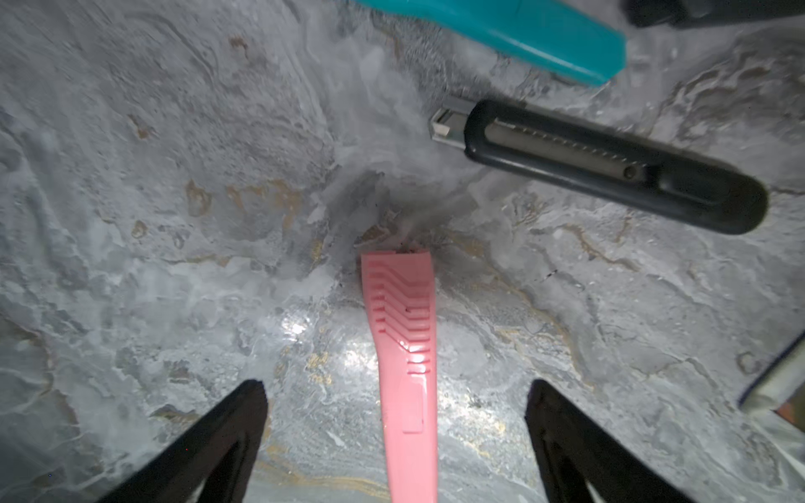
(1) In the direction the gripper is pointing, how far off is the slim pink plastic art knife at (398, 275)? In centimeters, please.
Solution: 4.6 centimeters
